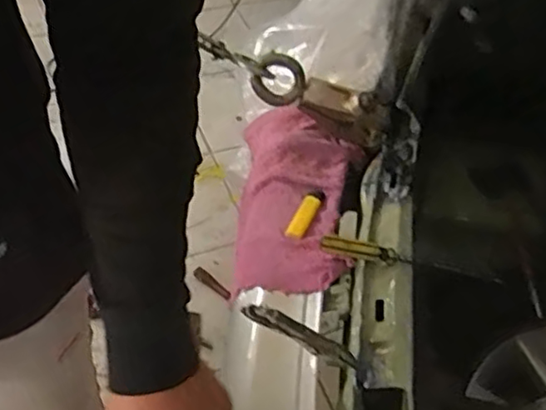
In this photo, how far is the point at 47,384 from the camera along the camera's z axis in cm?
61.7

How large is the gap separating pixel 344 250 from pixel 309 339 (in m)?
0.154

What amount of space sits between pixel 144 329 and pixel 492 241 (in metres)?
0.774

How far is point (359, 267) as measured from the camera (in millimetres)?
753

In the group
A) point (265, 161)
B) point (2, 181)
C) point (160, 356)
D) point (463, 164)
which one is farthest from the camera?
point (463, 164)

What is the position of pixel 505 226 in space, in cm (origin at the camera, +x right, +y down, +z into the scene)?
(39.0, 3.6, 104.4)

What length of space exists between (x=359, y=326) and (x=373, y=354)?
59 millimetres

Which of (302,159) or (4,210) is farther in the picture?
(302,159)

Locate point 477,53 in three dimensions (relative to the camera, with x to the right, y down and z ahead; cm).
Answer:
(34.3, -25.2, 106.9)

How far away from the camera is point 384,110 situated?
845 millimetres

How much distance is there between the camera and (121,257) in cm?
41.4

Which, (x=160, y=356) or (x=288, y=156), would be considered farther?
(x=288, y=156)

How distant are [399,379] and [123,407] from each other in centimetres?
34.7

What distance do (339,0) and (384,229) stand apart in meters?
0.425

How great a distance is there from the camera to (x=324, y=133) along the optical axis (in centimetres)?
90.2

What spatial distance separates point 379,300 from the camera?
0.718 meters

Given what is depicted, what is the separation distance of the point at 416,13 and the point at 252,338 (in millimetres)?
576

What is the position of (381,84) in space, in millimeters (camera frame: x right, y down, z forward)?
(160, -176, 933)

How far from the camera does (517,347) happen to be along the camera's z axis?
3.141ft

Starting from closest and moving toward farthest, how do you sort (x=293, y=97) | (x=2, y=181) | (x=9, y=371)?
(x=2, y=181) < (x=9, y=371) < (x=293, y=97)

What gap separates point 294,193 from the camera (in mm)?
869

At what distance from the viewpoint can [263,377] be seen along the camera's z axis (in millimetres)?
694

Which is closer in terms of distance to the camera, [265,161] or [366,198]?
[366,198]
